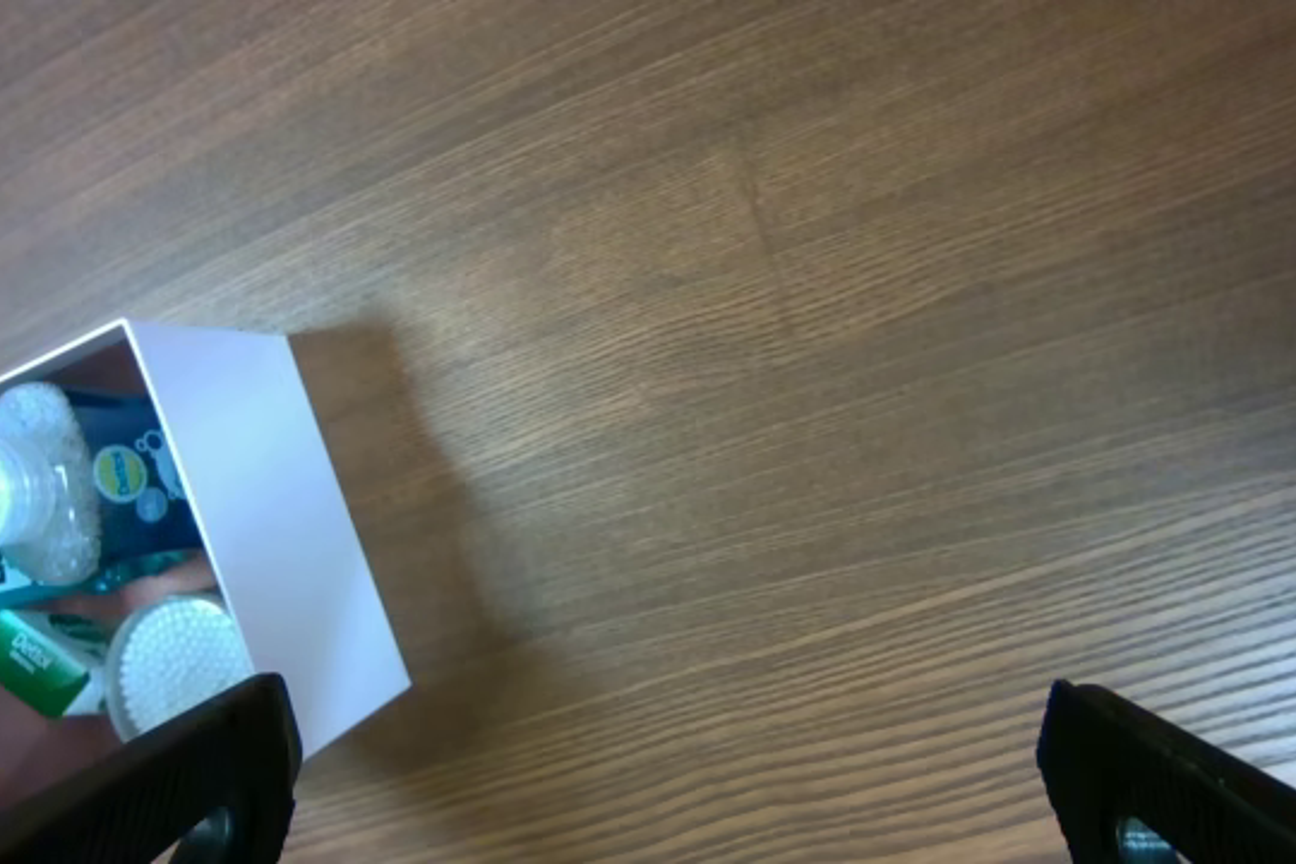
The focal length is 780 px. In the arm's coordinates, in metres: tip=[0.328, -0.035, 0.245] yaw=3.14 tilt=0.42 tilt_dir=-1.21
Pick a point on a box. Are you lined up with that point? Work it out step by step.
Box: at (219, 375)
Going straight down, the gripper lands at: (780, 486)
Error right in the picture ≈ -0.241 m
Error up in the picture ≈ 0.049 m
Picture right, in the arm's axes = (cos(yaw), sin(yaw)) = (cos(3.14), sin(3.14)) = (-1.000, 0.002)
Picture up, in the arm's axes = (-sin(yaw), cos(yaw)) = (-0.002, -1.000)
Move = error right × picture right + error up × picture up = -0.241 × (-1.000, 0.002) + 0.049 × (-0.002, -1.000) = (0.241, -0.049) m
Target = tip + move = (0.328, -0.035) + (0.241, -0.049) = (0.569, -0.084) m
Distance to move = √(0.241² + (-0.049)²) = 0.246 m
Lined up (within 0.02 m)? 0.246 ≥ 0.02, so no
